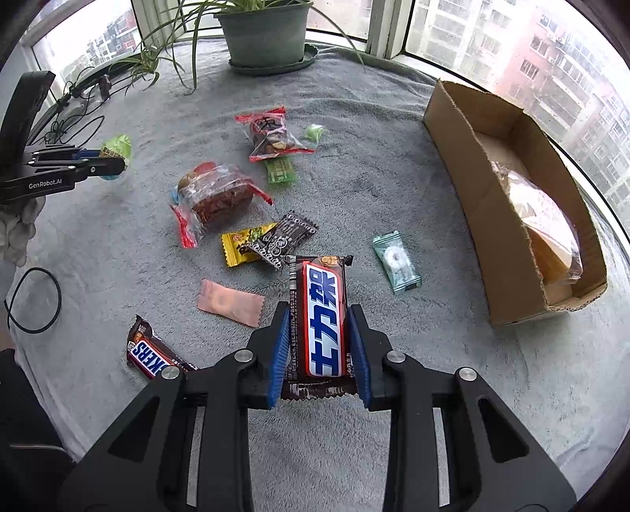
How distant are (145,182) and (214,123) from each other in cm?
10.5

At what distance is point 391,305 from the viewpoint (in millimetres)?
157

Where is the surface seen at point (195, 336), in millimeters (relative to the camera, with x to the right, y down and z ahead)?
(-84, 61, 146)

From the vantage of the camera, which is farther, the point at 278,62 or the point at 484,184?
the point at 278,62

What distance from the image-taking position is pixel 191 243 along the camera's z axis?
0.151 meters

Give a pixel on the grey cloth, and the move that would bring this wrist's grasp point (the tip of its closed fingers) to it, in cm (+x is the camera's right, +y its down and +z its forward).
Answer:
[354,99], offset (4.8, -22.6, 13.3)

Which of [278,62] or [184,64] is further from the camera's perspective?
[184,64]

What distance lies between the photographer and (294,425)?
12.5 centimetres

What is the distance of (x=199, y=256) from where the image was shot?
171 millimetres

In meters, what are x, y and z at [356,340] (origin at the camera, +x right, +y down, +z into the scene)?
(0.016, 0.036, 0.091)

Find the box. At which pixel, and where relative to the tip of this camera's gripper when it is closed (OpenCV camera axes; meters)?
[465,166], offset (0.131, -0.110, 0.048)

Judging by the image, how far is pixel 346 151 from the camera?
21.9cm

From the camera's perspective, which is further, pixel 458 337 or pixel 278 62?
pixel 278 62

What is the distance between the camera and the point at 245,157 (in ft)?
0.704

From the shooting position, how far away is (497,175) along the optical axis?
0.440ft

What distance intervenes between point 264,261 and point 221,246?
0.121 feet

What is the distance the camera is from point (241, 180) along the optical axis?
6.58 inches

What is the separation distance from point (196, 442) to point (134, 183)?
0.254 m

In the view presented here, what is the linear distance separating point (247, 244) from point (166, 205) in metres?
0.101
